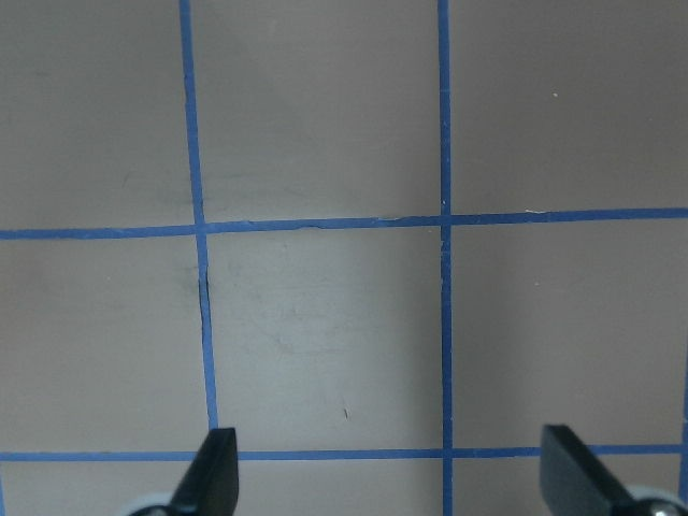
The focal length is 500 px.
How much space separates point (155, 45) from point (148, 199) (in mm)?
146

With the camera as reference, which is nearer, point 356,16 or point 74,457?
point 356,16

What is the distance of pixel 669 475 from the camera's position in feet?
1.652

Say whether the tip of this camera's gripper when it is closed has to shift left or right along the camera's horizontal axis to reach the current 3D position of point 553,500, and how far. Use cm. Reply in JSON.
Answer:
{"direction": "right", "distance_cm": 4.5}

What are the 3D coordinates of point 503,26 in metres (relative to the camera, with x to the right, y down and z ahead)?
(0.142, -0.213, 0.457)

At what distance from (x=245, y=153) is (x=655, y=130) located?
1.269 ft

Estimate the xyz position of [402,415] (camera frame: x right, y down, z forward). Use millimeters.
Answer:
(55, 161, 506)

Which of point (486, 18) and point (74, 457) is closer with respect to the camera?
point (486, 18)

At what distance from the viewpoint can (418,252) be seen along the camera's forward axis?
486 mm

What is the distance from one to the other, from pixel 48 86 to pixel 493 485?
1.954 feet

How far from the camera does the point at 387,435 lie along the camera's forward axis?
51.0 cm

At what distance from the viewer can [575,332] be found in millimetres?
489

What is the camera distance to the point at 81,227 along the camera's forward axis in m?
0.495

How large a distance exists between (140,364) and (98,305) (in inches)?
2.89

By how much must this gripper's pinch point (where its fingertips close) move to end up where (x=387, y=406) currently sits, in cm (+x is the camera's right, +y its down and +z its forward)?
(2.8, 9.4, 34.5)

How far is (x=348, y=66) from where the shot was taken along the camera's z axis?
0.467 metres

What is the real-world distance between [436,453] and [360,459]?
79 mm

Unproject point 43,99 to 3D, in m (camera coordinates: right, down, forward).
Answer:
(-0.296, -0.153, 0.481)

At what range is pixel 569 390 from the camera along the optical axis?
49.7 centimetres

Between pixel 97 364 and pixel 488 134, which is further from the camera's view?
pixel 97 364

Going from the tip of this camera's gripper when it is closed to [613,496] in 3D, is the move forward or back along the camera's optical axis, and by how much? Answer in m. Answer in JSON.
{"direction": "back", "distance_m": 0.050}

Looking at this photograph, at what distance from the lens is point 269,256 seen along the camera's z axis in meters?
0.491

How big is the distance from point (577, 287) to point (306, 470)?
1.084ft

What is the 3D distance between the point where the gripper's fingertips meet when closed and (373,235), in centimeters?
33.4

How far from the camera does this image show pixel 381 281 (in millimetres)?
490
